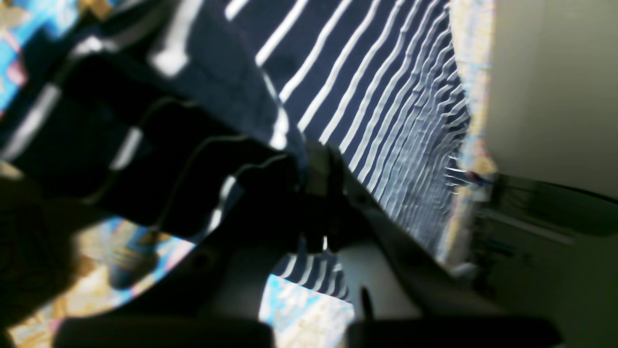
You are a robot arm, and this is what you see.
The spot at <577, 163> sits 81.9 centimeters from the camera.
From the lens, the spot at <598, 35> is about 57.1 centimeters away.
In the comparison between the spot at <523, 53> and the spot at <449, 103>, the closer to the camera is the spot at <449, 103>.
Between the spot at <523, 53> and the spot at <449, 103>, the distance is 42.9 centimeters.
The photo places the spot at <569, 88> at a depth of 67.5 centimeters.
